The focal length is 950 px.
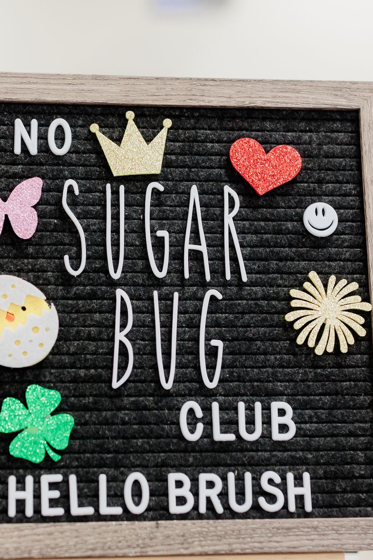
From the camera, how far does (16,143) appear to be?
64 centimetres

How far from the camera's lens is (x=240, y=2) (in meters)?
4.36

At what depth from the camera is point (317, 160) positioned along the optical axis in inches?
26.8

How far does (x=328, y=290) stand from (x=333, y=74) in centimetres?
389

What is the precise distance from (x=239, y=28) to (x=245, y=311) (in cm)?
390

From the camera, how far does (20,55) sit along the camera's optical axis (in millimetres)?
4324

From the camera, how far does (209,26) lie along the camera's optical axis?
4.37m

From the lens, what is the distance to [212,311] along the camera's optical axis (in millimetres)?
652

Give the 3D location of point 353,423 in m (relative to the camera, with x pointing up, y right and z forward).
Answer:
(-0.10, 0.11, 0.65)

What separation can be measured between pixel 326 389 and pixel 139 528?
6.3 inches

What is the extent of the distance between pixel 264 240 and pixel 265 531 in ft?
0.65

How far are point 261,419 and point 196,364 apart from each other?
0.06m

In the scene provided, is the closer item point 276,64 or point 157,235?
point 157,235

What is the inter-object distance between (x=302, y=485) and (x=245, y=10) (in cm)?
397

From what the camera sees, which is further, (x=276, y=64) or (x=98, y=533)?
(x=276, y=64)

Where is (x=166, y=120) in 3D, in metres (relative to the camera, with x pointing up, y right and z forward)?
(0.11, -0.01, 0.66)

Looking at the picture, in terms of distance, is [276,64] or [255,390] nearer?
[255,390]

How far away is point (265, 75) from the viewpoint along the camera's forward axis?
4.57 metres

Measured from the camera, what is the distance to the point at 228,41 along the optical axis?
4.37 m

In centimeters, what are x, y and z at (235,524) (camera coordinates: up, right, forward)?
(-16, 3, 62)

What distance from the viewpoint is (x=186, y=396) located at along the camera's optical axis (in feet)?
2.10
